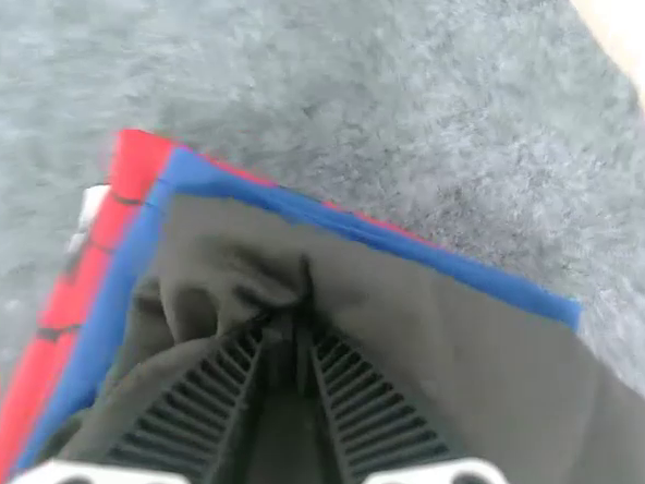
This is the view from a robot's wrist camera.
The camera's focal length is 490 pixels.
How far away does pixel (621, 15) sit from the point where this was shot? about 225mm
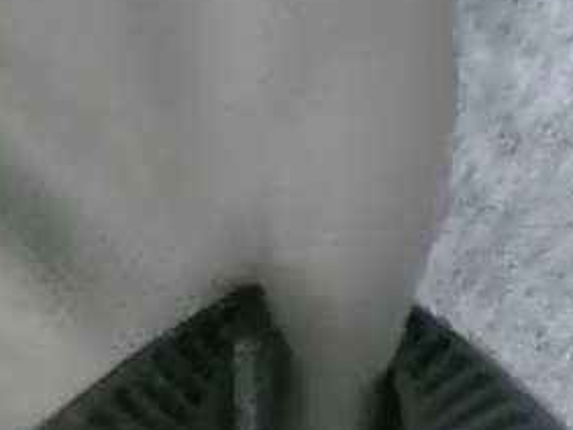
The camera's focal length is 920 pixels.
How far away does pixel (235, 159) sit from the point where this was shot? about 144mm
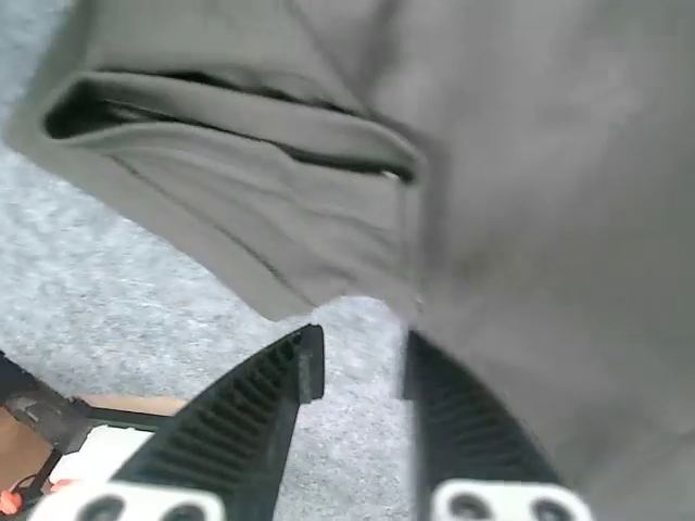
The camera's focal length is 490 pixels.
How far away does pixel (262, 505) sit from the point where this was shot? about 85mm
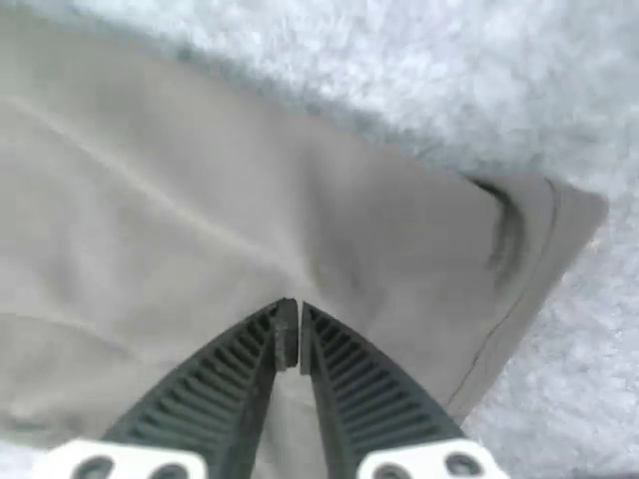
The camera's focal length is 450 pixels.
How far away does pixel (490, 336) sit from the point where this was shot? about 154mm
